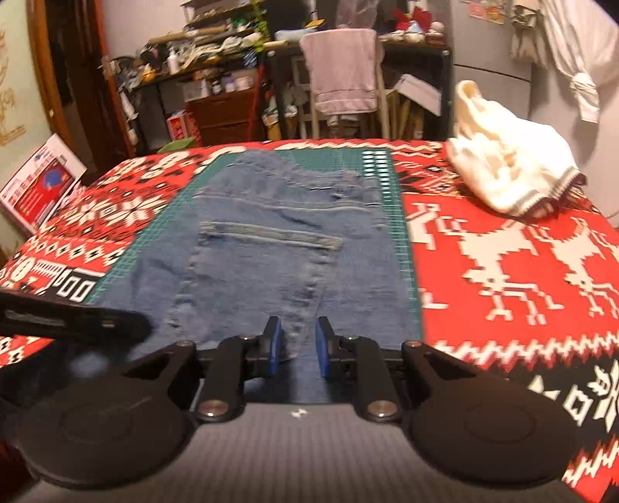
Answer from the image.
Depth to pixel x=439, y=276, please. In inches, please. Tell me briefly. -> From where the picture was taken, pixel x=439, y=276 is about 8.4 in away.
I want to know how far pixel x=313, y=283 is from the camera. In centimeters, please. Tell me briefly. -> In this image, the depth of pixel x=313, y=283 is roughly 19.6 cm.
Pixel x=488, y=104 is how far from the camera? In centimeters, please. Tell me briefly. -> Pixel x=488, y=104 sits 33.7 cm from the camera.
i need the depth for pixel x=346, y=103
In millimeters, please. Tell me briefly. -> The distance from the camera to pixel x=346, y=103 is 1068 mm.
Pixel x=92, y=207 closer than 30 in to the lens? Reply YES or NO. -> YES
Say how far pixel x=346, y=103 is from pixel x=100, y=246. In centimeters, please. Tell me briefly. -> As the crow flies, pixel x=346, y=103 to pixel x=100, y=246 is 107.8 cm.
